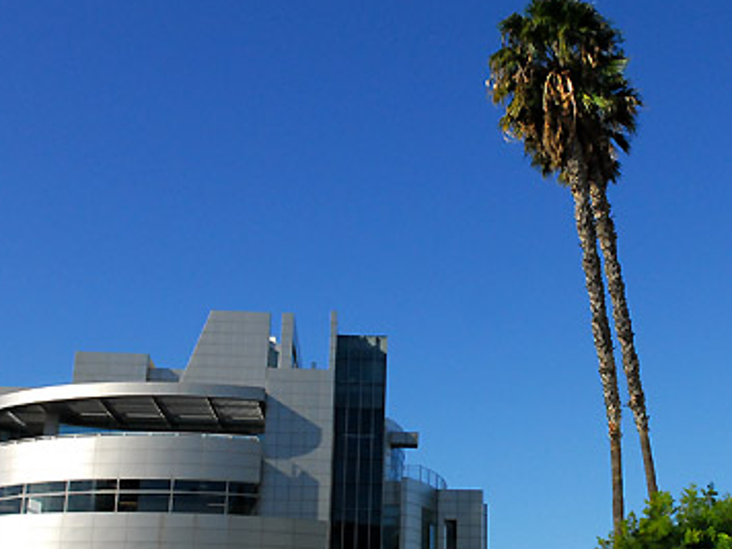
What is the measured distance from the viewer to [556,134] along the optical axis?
3821 cm

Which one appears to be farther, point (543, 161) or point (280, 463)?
point (280, 463)

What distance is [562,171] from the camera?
39.1 metres

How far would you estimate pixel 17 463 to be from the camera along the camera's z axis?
5307 cm

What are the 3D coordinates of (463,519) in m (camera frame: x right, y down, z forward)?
(4.89, 12.24, 57.32)

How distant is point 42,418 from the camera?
191 feet

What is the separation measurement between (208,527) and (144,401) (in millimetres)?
7757

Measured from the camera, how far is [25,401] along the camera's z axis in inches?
2202

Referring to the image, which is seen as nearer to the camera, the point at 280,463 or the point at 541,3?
the point at 541,3

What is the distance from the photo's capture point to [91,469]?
51.6 metres

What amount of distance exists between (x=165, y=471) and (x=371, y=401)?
1040cm

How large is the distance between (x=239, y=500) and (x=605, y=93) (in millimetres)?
25121

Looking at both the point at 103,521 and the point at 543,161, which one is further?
the point at 103,521

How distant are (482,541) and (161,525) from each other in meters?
15.9

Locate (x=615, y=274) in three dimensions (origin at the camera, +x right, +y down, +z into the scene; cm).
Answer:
(834, -1, 3792)

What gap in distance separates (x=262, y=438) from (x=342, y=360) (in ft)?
17.7

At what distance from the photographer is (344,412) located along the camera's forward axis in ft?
183

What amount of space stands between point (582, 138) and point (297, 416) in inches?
881

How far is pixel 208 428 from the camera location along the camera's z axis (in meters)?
59.2

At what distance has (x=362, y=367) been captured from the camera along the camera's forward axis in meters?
56.7

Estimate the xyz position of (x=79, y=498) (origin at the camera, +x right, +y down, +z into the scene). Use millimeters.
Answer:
(-12286, 9707, 51492)
